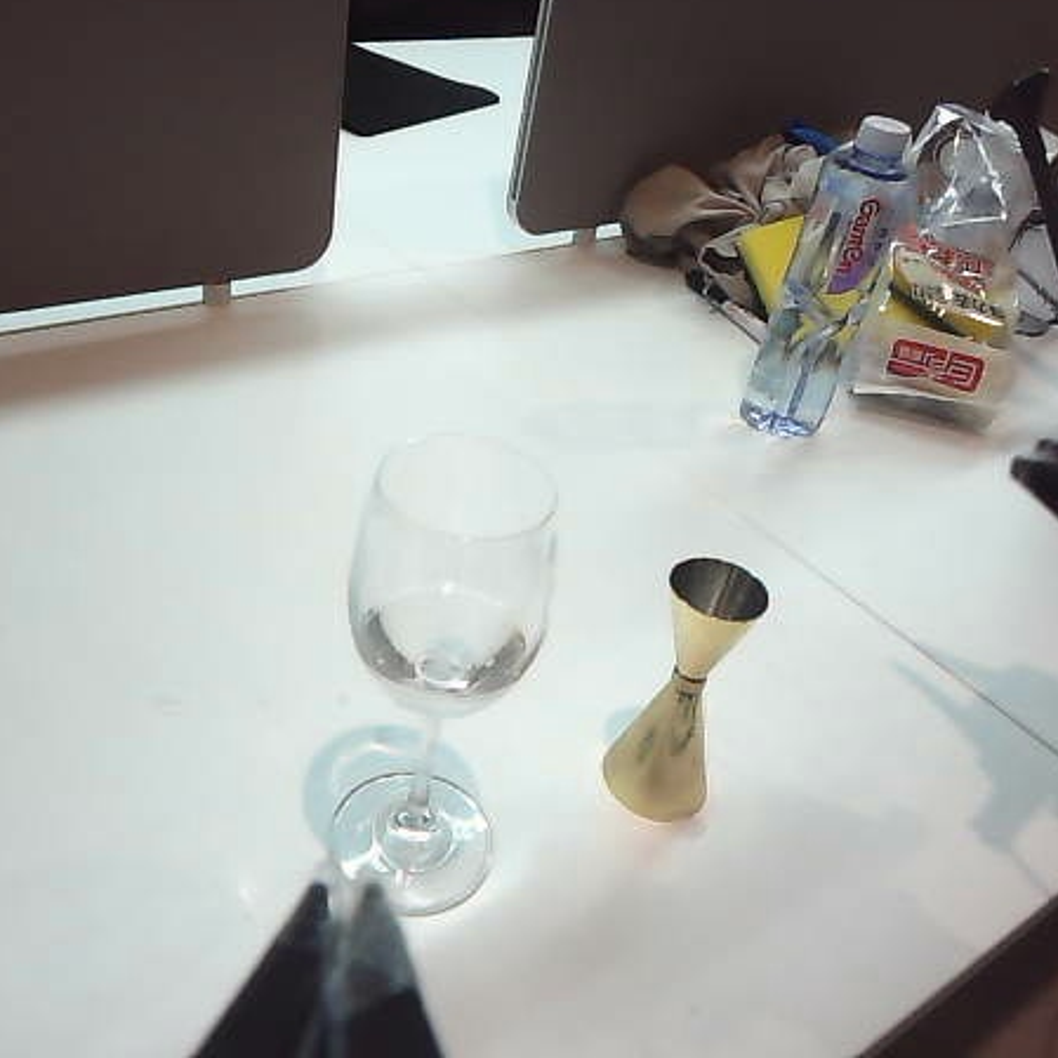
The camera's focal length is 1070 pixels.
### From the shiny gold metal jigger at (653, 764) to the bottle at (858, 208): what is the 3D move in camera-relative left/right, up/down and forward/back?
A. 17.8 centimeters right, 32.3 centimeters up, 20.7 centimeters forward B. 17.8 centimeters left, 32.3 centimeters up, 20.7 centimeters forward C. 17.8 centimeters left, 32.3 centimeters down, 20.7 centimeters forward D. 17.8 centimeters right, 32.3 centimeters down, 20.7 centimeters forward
A

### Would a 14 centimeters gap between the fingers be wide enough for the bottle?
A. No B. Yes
B

